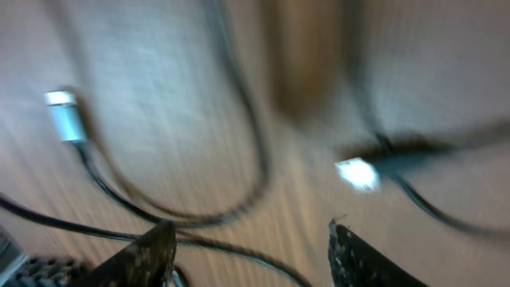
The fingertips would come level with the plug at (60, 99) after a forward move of 6cm.
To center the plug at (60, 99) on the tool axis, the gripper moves 11cm to the left and 3cm up.
